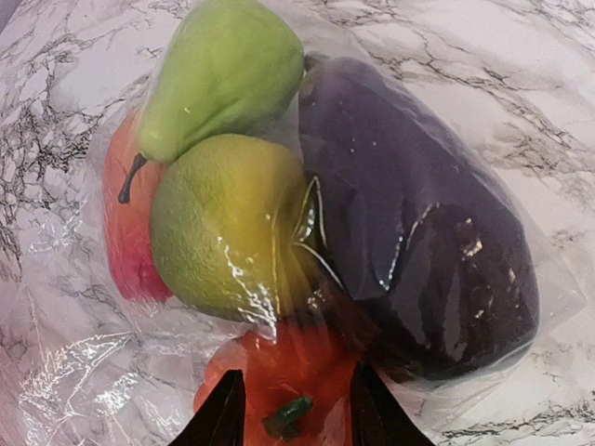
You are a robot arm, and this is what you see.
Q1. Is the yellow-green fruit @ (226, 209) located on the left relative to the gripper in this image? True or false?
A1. True

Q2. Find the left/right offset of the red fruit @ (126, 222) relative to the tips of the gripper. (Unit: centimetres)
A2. Just about 7.3 cm left.

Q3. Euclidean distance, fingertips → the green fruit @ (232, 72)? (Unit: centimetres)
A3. It's 11.1 cm.

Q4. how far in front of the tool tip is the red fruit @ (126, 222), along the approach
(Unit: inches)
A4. 2.0 in more.

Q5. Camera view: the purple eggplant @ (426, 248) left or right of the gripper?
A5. Confirmed: right.

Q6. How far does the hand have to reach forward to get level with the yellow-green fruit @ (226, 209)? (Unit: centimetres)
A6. Looks like 2.0 cm.

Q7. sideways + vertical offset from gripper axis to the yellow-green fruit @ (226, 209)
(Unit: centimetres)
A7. Shift 2.0 cm left and 5.1 cm up.

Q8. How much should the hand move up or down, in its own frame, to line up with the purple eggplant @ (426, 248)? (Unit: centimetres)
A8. Shift 4.6 cm up.

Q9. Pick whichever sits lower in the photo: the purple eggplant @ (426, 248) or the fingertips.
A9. The fingertips are lower in the photo.

